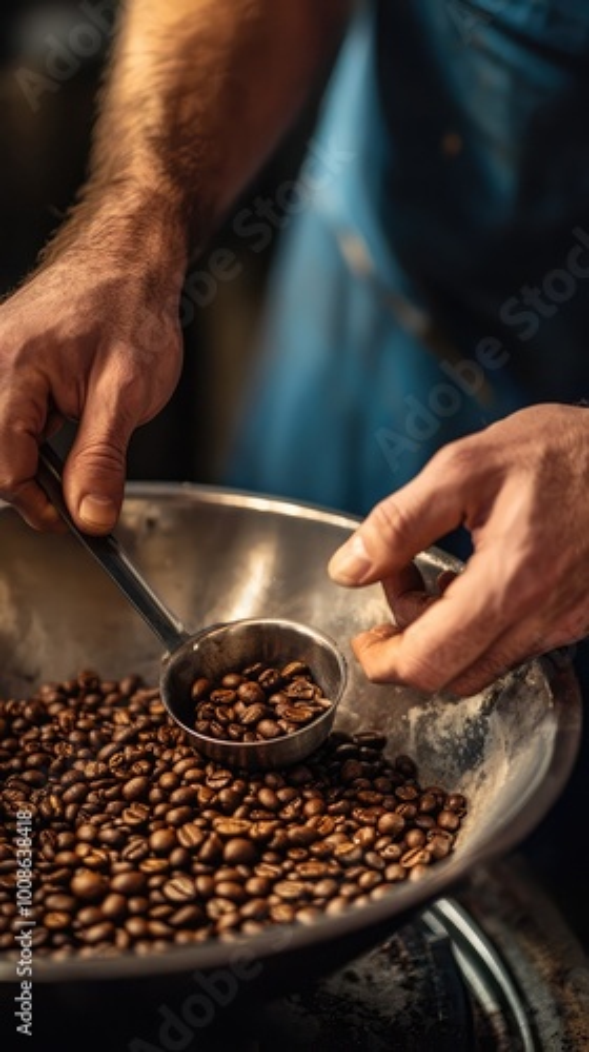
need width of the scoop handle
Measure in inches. Around 0.4 inches
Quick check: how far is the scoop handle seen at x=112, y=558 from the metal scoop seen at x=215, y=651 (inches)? Around 2.2 inches
